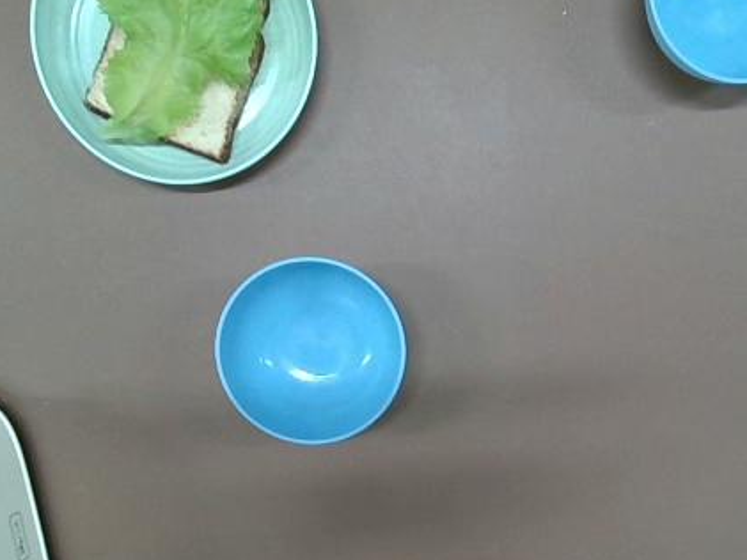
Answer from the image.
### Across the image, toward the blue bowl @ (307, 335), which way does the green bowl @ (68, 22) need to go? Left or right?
right

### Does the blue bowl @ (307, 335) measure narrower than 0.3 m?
yes

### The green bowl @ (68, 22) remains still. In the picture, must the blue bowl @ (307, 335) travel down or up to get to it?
up

